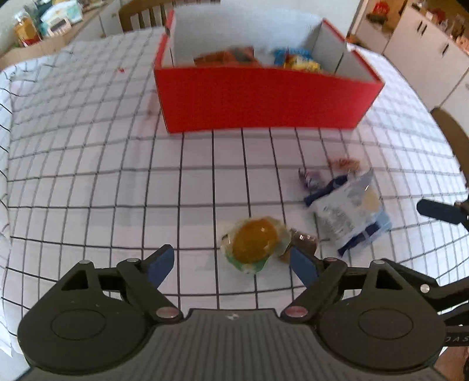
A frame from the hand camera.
A string stretched from the red box at pixel (214, 97) to the round yellow-orange snack at pixel (254, 242) would measure 15.6 cm.
In reality, the round yellow-orange snack at pixel (254, 242) is 4.5 cm wide.
Measured from the camera, the red box at pixel (214, 97) is 21.8 cm away.
